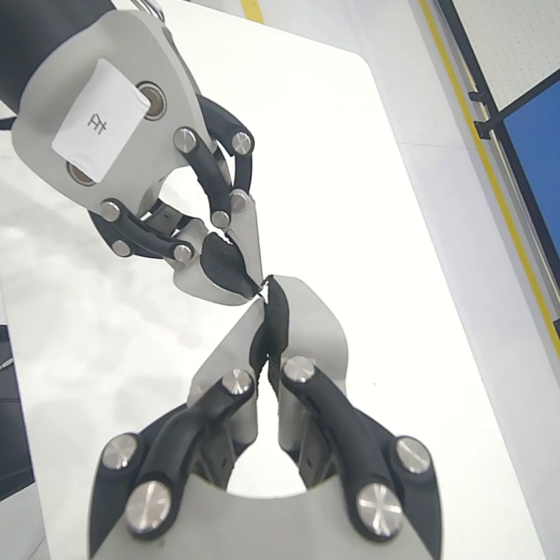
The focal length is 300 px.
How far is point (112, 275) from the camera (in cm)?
28.7
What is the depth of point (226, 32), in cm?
39.1
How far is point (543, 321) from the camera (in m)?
1.626
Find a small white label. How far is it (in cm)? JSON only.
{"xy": [94, 123], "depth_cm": 11.3}
